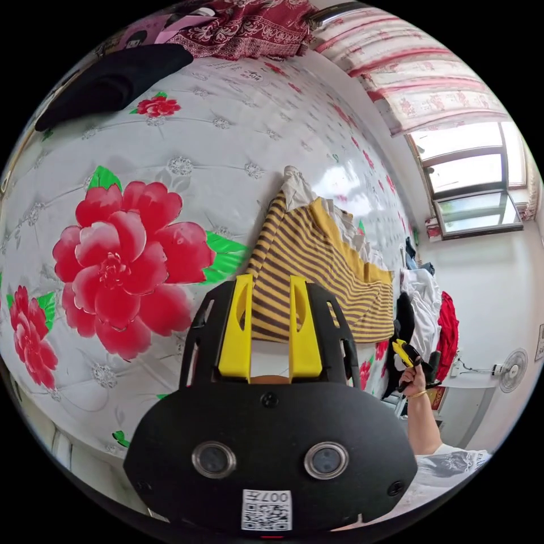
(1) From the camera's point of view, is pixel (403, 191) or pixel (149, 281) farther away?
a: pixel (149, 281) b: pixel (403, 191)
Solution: b
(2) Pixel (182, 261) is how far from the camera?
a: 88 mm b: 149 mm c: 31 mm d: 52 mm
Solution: b
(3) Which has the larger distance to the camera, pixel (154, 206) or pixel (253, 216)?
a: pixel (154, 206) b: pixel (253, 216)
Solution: b
